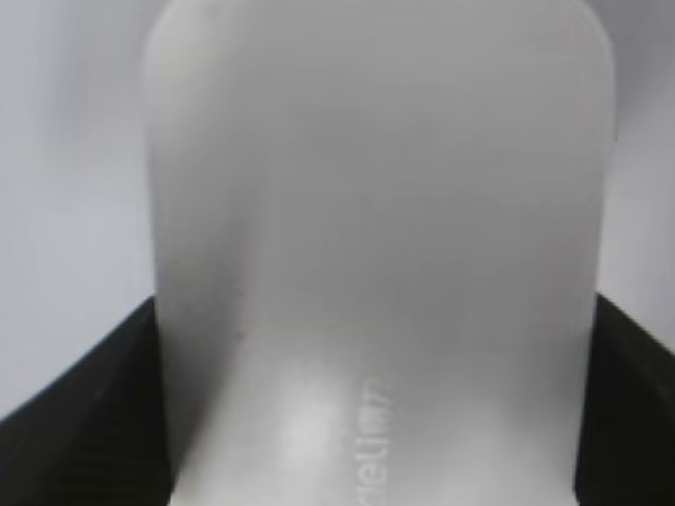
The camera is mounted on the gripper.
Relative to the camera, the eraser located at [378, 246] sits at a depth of 98 mm.
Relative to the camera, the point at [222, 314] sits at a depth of 102 mm.
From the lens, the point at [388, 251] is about 98 mm away.
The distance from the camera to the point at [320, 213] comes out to 96 mm.
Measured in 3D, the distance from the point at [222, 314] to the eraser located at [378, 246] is 23 mm.
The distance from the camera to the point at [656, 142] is 167 mm.
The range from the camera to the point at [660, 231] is 176 mm.
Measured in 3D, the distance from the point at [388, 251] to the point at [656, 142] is 100 mm.
